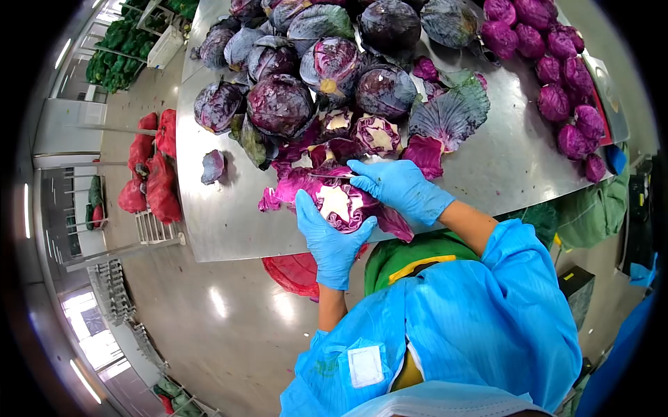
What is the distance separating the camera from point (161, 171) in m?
1.463

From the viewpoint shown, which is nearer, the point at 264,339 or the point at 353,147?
the point at 353,147

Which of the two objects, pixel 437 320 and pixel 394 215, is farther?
pixel 394 215

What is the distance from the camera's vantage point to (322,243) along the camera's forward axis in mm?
345

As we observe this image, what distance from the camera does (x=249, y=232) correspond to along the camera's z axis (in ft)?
1.877

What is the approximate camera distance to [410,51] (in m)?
0.403

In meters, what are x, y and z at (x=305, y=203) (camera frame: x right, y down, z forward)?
(-0.059, -0.001, 0.363)

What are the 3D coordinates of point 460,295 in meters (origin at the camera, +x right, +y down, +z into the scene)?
(0.140, 0.106, 0.205)

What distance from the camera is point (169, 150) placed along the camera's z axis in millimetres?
1073

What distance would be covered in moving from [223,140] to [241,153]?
86 millimetres

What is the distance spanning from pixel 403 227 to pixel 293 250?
28.7 cm

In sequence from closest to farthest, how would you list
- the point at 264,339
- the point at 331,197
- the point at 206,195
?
1. the point at 331,197
2. the point at 206,195
3. the point at 264,339

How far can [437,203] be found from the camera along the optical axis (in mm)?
298

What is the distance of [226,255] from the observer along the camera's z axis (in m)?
0.606

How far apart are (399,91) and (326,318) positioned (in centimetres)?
43.2

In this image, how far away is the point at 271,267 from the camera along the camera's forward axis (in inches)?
29.57

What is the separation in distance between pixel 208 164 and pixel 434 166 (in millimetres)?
634

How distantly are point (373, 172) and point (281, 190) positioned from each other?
0.249 metres

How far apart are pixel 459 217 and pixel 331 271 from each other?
0.225 metres

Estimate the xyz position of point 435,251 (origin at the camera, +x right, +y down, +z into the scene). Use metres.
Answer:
(0.195, 0.096, 0.398)

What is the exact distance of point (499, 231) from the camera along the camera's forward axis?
25.1 centimetres

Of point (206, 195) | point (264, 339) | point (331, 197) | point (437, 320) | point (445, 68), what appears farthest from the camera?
point (264, 339)

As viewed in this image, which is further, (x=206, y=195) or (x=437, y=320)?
(x=206, y=195)
